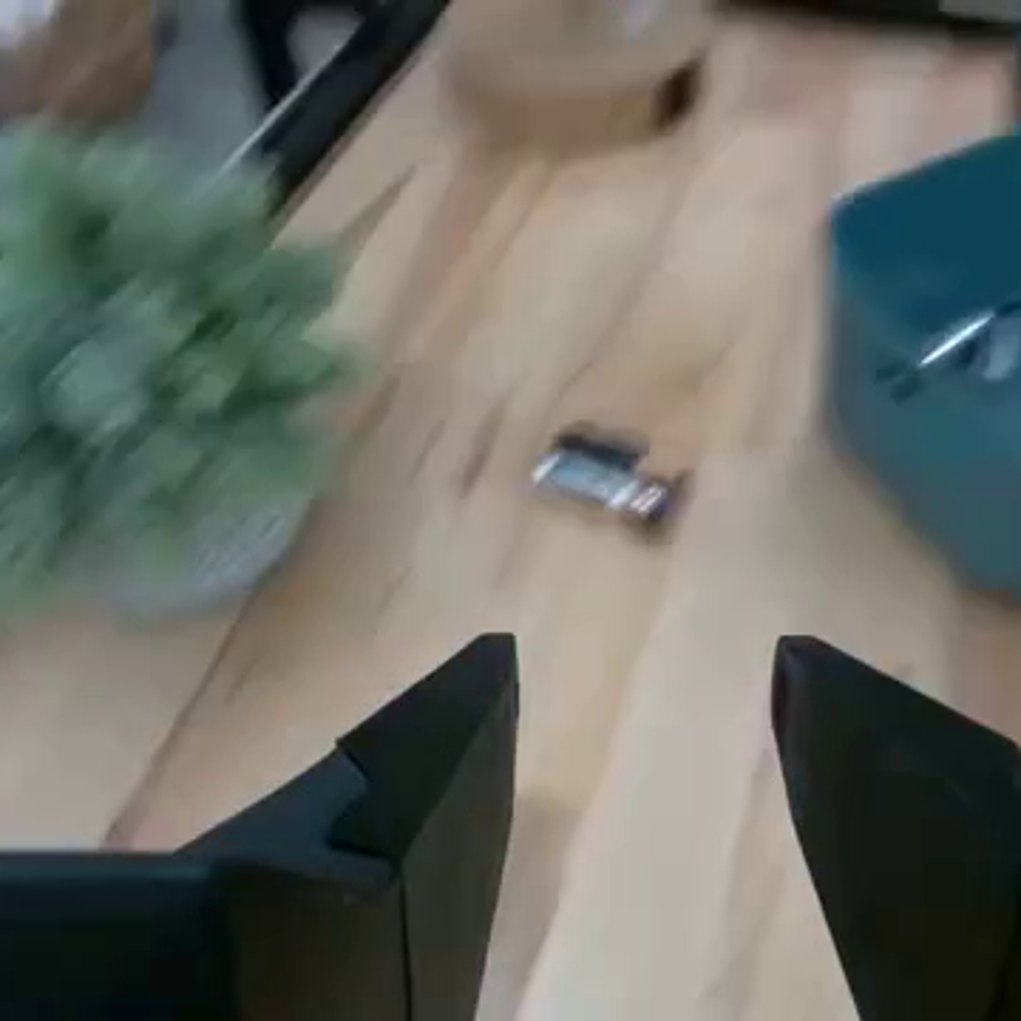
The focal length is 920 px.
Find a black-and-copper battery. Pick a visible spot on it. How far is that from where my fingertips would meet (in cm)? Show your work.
Where the fingertips would meet: at (652, 679), depth ≈ 11.0 cm
Black-and-copper battery: at (588, 469), depth ≈ 32.4 cm
Forward = object depth − fingertip depth = 32.4 − 11.0 = 21.4 cm
Right of the fingertips ≈ -0.3 cm
Down from the fingertips ≈ -3.7 cm
Straight-line distance = √(forward² + right² + down²) = √(21.4² + (-0.3)² + (-3.7)²) = 21.7 cm
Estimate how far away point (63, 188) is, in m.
0.22
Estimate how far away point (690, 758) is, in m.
0.27
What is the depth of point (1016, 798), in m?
0.07
